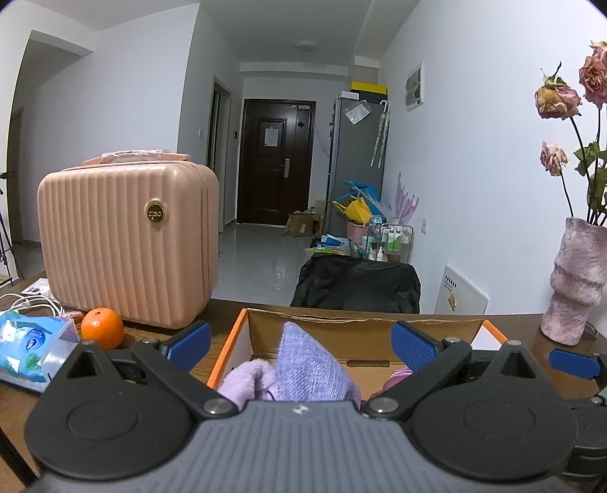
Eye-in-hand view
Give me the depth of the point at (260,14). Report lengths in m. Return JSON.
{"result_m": 2.218}
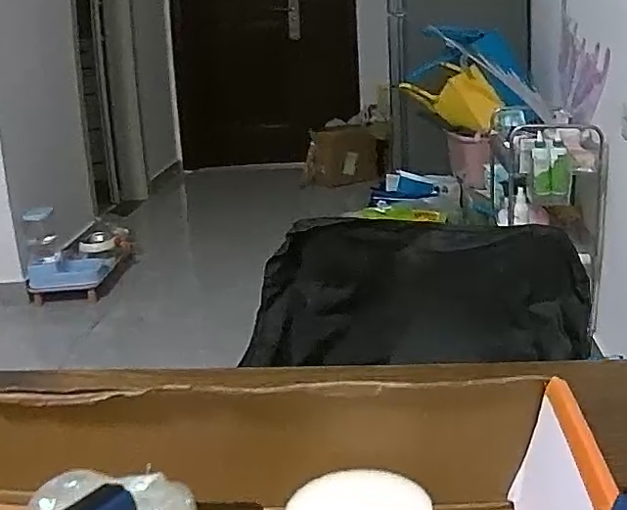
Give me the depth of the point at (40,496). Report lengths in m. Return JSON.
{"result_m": 0.266}
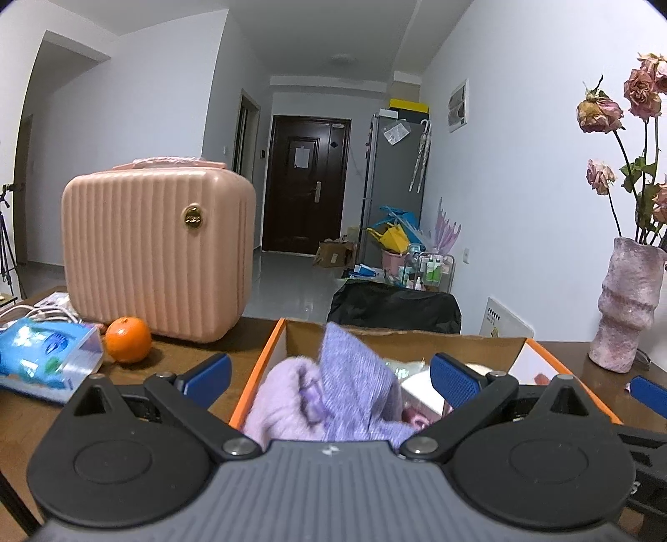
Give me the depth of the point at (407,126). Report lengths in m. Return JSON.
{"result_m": 2.657}
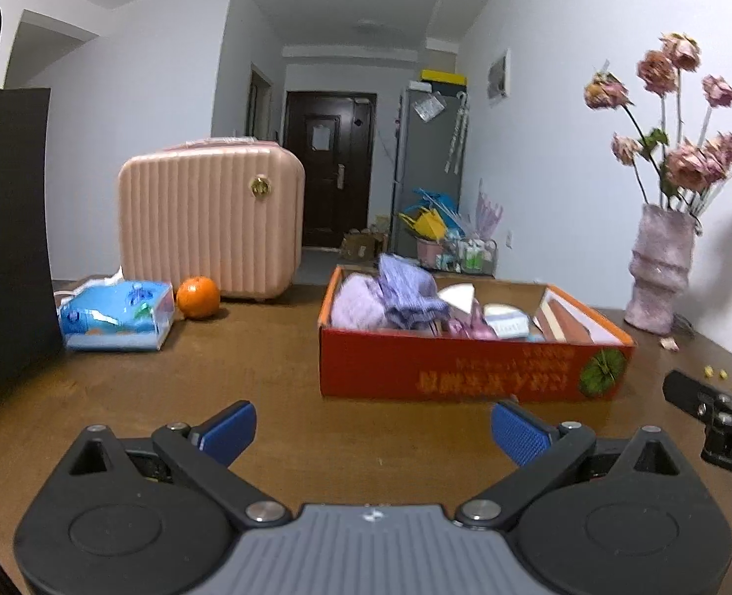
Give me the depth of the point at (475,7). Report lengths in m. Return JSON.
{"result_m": 2.242}
